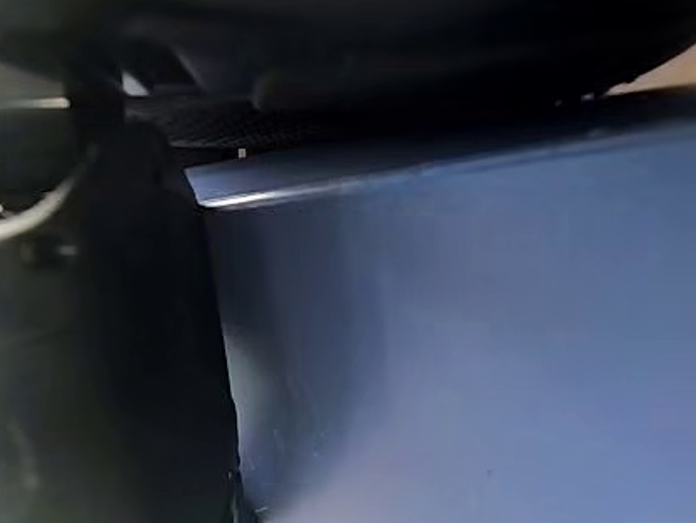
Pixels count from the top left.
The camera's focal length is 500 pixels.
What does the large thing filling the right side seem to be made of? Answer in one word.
Plastic
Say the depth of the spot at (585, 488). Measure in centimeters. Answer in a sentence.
The spot at (585, 488) has a depth from the camera of 6.8 centimetres.
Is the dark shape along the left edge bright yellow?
No, the shape along the left edge is mostly black, not bright yellow.
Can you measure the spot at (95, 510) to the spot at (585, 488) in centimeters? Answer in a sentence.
The Euclidean distance from the spot at (95, 510) to the spot at (585, 488) measures 6.3 centimetres.
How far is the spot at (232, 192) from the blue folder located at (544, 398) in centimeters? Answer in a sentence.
A string stretched from the spot at (232, 192) to the blue folder located at (544, 398) would measure 5.0 centimetres.
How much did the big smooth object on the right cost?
I can't tell its price from the photo.
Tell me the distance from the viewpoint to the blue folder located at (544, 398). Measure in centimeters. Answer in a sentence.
The blue folder located at (544, 398) lies at roughly 6.4 centimetres from the camera.
